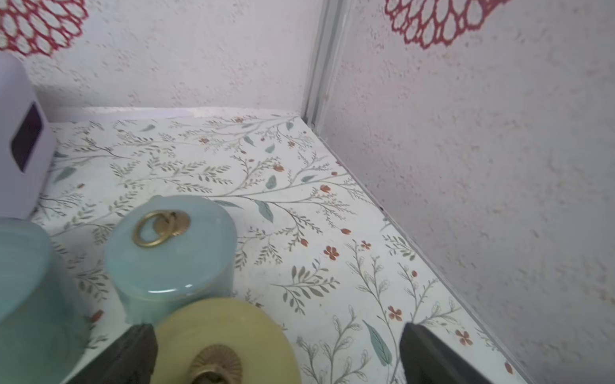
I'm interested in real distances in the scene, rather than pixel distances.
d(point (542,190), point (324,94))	15.3 inches
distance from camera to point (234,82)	19.5 inches
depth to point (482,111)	12.3 inches
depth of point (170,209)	6.7 inches
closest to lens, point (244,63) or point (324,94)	Point (244,63)
